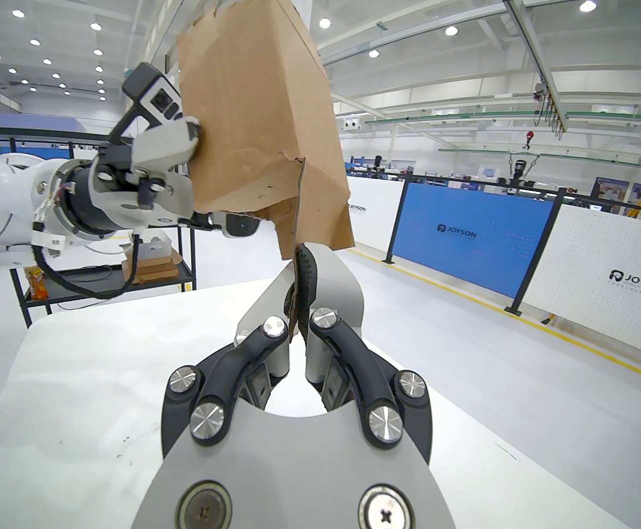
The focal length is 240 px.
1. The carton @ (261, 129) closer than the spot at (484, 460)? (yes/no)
yes
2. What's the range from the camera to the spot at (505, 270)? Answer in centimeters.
about 225.4 centimeters
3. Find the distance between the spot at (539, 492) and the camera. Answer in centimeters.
about 25.9 centimeters
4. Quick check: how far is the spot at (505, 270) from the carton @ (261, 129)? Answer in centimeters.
about 294.7 centimeters
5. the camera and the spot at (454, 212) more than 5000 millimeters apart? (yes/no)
no
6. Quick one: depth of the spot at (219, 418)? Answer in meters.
about 0.061 meters
